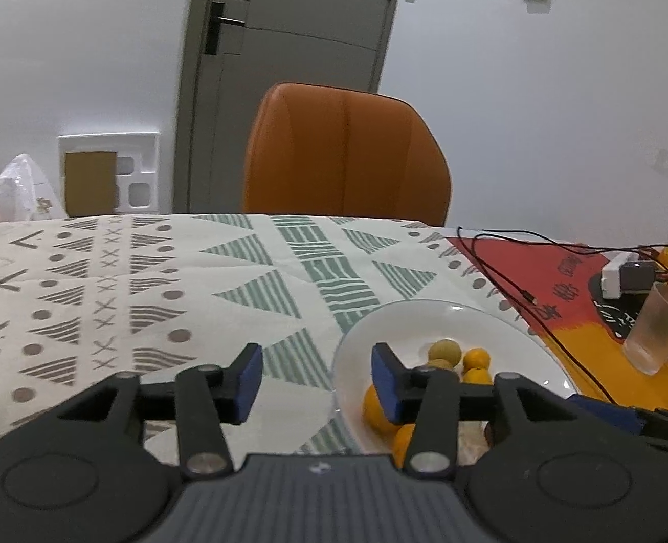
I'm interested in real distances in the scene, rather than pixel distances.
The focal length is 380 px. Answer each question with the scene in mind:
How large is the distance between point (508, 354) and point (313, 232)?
274 millimetres

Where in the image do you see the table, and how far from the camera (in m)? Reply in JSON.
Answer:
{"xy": [118, 288], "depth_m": 0.300}

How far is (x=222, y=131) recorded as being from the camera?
148.7cm

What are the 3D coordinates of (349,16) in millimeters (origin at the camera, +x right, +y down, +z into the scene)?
(79, -1105, 1384)

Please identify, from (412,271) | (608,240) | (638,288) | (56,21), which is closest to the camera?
(412,271)

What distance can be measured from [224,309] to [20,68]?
1.592m

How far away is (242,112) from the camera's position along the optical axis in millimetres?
1477

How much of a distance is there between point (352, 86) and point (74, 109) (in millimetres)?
1218

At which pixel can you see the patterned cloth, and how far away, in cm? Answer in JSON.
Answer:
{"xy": [67, 278], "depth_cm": 29.9}

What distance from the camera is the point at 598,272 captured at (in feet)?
1.969

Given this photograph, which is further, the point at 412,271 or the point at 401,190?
the point at 401,190

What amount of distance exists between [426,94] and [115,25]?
126.0 centimetres

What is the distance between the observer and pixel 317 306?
1.135 feet

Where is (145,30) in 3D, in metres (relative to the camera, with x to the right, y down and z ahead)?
(-0.729, -0.940, 1.132)

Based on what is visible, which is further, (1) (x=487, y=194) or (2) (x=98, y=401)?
(1) (x=487, y=194)

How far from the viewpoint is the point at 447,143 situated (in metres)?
1.240

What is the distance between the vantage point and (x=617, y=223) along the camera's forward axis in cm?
68.5

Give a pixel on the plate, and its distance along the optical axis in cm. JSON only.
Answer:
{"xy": [451, 324], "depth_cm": 32.3}

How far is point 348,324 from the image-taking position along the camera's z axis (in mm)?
336

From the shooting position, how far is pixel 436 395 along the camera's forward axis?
8.8 centimetres
